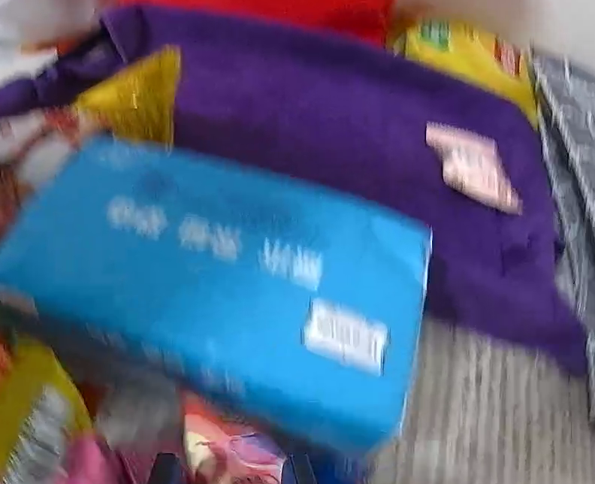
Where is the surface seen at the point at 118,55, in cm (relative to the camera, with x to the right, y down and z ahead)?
(-13.2, -15.4, 32.6)

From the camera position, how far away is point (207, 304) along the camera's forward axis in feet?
0.462

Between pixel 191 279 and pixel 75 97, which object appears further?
pixel 75 97

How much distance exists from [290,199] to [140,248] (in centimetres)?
5.7

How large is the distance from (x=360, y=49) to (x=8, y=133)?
0.260 meters

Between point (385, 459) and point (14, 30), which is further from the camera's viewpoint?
point (14, 30)

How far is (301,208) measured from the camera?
17.1 centimetres

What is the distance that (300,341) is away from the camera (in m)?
0.138

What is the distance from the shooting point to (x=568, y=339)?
0.696ft

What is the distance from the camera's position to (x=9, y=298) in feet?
0.453

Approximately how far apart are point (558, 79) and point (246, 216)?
1.066 feet

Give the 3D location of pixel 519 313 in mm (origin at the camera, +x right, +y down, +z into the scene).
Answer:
(108, 29, 204)

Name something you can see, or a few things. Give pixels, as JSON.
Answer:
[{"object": "yellow-green packet", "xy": [27, 433]}]

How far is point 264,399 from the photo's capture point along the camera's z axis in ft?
0.444

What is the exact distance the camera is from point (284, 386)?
131mm

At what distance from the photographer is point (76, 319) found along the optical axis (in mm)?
136

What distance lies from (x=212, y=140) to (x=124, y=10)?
0.557 feet

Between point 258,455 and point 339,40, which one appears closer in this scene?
point 258,455
